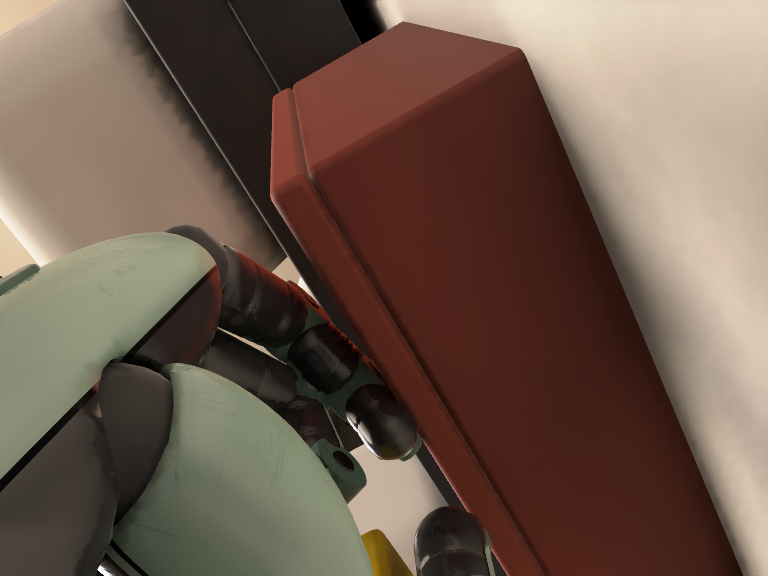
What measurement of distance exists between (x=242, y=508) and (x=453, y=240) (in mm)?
74

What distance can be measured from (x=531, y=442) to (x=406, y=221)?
59 millimetres

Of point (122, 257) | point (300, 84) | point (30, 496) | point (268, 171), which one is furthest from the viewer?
point (268, 171)

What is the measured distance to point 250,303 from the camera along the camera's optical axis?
5.18 inches

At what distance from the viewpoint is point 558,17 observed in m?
0.100

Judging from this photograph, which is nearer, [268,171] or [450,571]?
[450,571]

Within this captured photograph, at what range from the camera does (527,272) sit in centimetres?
14.1

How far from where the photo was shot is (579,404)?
155mm

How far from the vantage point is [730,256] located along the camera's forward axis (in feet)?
0.285

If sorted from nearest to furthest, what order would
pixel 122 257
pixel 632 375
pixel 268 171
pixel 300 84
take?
pixel 122 257 < pixel 632 375 < pixel 300 84 < pixel 268 171

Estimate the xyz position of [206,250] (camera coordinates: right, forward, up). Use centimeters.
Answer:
(-3.0, 12.0, 0.6)

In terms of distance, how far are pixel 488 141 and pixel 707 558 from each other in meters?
0.123

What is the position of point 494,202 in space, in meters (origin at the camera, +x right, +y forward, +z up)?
(0.021, 0.134, 0.016)

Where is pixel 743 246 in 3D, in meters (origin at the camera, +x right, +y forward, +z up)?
(0.041, 0.082, 0.005)

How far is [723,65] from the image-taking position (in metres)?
0.066

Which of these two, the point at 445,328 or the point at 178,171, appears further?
the point at 178,171

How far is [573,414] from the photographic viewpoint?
6.13 inches

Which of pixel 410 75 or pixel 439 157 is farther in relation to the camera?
pixel 410 75

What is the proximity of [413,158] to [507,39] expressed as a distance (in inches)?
1.11

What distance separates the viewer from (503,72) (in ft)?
0.411

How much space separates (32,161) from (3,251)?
2.592m

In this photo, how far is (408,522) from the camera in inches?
17.76

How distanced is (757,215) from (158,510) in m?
0.069
